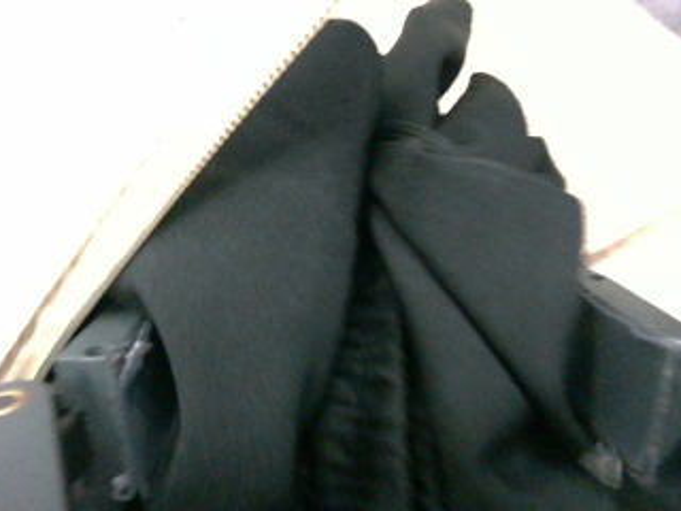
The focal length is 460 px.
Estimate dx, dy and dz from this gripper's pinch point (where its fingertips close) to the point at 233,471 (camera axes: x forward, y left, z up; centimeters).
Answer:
(-5.4, 2.2, -2.1)

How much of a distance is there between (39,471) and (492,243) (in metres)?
0.068

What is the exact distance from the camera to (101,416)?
0.216ft

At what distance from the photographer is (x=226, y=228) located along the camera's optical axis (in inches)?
2.69

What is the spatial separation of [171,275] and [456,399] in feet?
0.149

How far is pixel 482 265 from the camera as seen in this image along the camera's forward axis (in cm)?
7.3

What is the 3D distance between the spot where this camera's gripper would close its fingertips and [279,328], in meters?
0.051

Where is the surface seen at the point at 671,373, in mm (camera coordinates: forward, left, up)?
(65, -46, -17)

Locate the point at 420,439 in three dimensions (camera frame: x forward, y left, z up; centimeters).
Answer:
(7.1, -1.2, -2.8)

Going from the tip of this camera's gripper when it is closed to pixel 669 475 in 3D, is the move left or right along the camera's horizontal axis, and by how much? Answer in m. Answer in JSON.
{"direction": "right", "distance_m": 0.042}

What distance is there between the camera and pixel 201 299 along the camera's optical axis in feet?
0.210

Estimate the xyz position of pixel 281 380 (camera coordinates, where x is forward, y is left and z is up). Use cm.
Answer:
(6.4, 0.8, -1.7)

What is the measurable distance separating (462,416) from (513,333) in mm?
15

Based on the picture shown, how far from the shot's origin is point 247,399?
62 mm

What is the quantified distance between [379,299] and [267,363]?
0.023 metres

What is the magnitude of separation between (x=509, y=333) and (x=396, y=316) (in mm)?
17

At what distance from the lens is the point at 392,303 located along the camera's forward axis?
77 mm

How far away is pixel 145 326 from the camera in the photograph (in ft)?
0.236

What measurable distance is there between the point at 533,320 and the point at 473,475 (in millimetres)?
25

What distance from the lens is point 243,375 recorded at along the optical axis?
0.062m

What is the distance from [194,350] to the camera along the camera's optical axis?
0.202ft
